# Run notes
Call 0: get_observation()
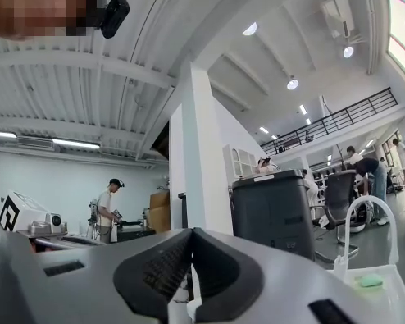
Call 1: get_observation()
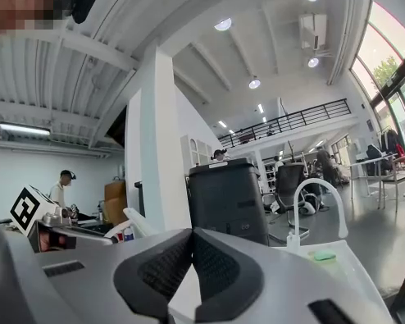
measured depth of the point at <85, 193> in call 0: 2.80 m.
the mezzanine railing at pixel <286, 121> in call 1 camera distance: 4.95 m.
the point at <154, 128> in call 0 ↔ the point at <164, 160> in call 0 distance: 1.83 m.
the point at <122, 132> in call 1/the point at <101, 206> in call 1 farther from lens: The point at <122, 132> in call 1.
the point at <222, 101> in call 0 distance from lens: 5.66 m.
